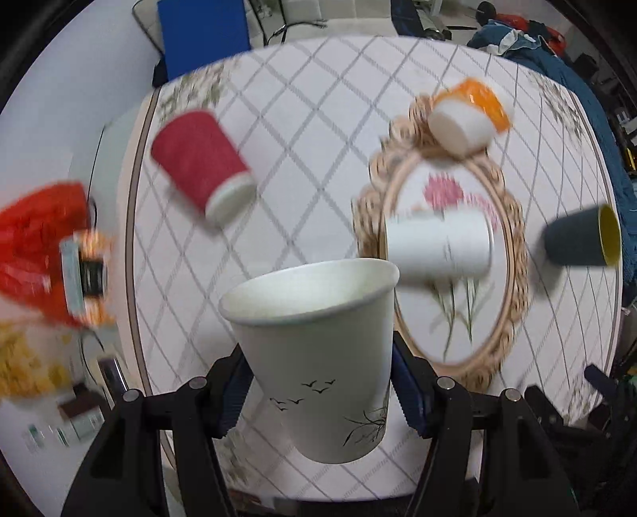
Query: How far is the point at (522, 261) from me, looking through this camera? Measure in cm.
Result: 22.1
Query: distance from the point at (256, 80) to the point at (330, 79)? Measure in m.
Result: 0.103
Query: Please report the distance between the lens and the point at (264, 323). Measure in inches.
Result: 2.6
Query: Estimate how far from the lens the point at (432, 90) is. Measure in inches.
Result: 9.1
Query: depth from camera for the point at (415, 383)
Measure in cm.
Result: 7.4
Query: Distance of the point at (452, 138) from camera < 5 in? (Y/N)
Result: N.
